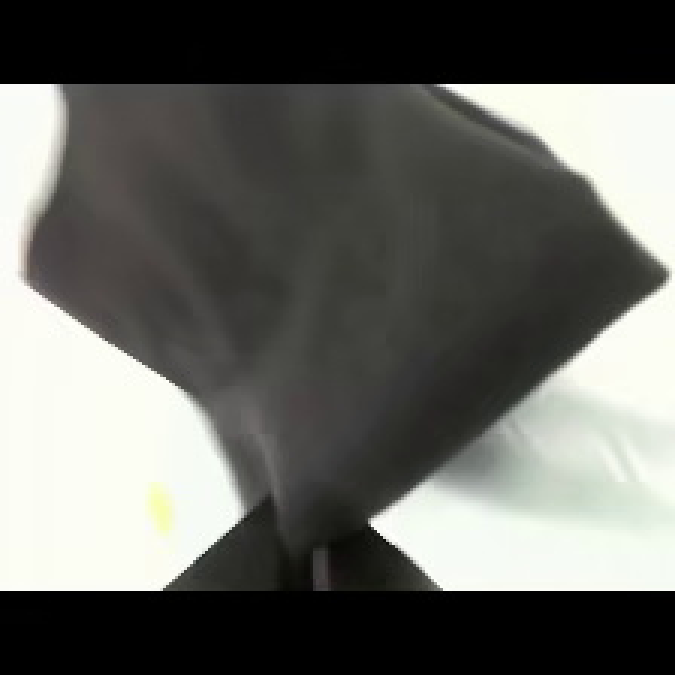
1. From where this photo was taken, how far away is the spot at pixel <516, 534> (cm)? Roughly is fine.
around 23 cm
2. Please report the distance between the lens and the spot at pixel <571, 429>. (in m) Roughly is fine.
around 0.21 m
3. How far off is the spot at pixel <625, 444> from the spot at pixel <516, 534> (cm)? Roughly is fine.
around 5 cm
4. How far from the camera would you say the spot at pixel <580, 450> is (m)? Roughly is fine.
around 0.21 m
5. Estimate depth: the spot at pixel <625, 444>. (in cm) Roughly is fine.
around 20 cm
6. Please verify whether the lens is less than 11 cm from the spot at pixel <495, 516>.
no
